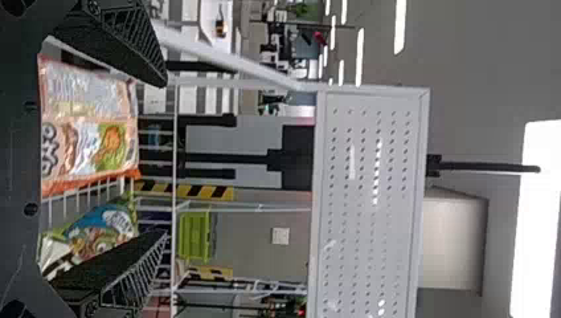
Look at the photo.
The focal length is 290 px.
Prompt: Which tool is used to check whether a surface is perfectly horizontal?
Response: A spirit level

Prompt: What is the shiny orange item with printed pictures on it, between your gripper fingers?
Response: A snack bag

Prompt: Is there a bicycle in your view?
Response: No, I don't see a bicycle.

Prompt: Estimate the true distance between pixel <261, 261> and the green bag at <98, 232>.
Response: Somewhere around 195 cm.

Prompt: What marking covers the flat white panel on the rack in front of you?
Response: It is covered in rows of small holes, like a pegboard.

